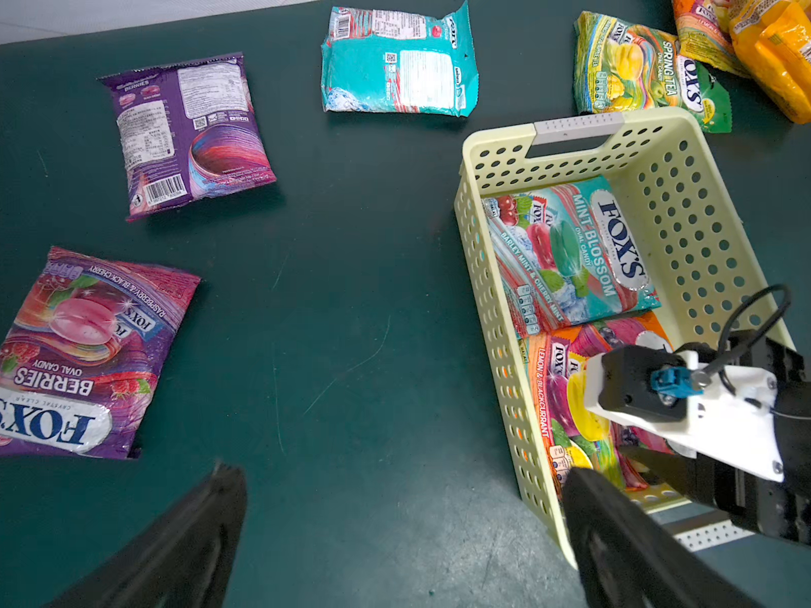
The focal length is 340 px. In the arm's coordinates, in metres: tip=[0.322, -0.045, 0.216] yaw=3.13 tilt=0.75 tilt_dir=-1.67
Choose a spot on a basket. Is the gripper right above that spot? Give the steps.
Basket: pixel (671, 173)
Where the gripper would land: (387, 428)
Gap right in the picture ~ 0.261 m
Gap up in the picture ~ 0.208 m
Picture right, in the arm's axes = (cos(yaw), sin(yaw)) = (cos(3.13), sin(3.13)) = (-1.000, 0.012)
Picture up, in the arm's axes = (-sin(yaw), cos(yaw)) = (-0.012, -1.000)
Move = gap right * picture right + gap up * picture up = 0.261 * (-1.000, 0.012) + 0.208 * (-0.012, -1.000) = (-0.263, -0.205) m
Target = tip + move = (0.322, -0.045) + (-0.263, -0.205) = (0.059, -0.250) m
Length of the move = sqrt((-0.263)**2 + (-0.205)**2) = 0.333 m
Lined up (within 0.02 m)? 0.333 >= 0.02, so no
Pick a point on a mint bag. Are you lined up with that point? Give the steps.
Mint bag: pixel (572, 252)
Where the gripper would land: (387, 428)
Gap right in the picture ~ 0.172 m
Gap up in the picture ~ 0.145 m
Picture right, in the arm's axes = (cos(yaw), sin(yaw)) = (cos(3.13), sin(3.13)) = (-1.000, 0.012)
Picture up, in the arm's axes = (-sin(yaw), cos(yaw)) = (-0.012, -1.000)
Move = gap right * picture right + gap up * picture up = 0.172 * (-1.000, 0.012) + 0.145 * (-0.012, -1.000) = (-0.174, -0.143) m
Target = tip + move = (0.322, -0.045) + (-0.174, -0.143) = (0.148, -0.188) m
Length of the move = sqrt((-0.174)**2 + (-0.143)**2) = 0.225 m
Lined up (within 0.02 m)? 0.225 >= 0.02, so no
